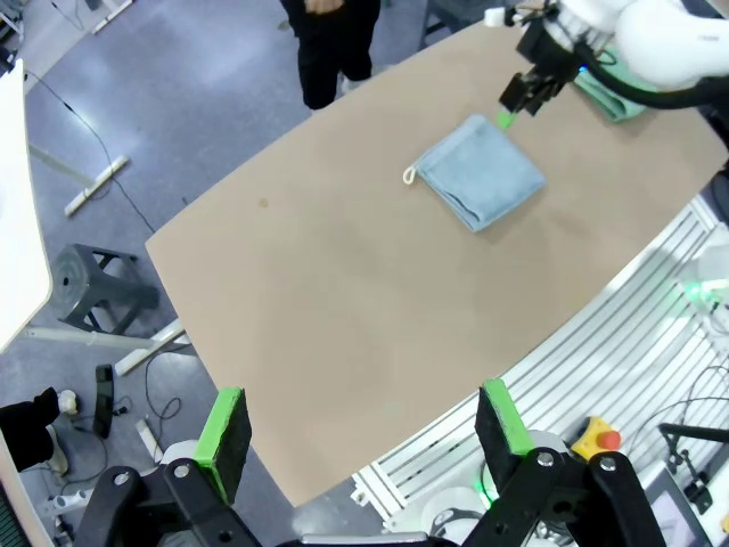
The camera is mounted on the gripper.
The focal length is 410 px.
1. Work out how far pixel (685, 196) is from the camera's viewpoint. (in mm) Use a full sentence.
Seen from the camera, pixel (685, 196) lies at a depth of 652mm.
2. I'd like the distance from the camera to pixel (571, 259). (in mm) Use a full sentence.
The range from the camera to pixel (571, 259) is 664mm.
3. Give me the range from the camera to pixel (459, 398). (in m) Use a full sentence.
The distance between the lens and pixel (459, 398) is 0.644m.
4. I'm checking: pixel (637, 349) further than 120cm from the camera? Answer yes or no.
no
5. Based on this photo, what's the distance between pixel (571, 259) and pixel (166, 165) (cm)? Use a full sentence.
The distance from pixel (571, 259) to pixel (166, 165) is 189.4cm.
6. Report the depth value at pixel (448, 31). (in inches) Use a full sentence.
From where the picture was taken, pixel (448, 31) is about 70.0in away.
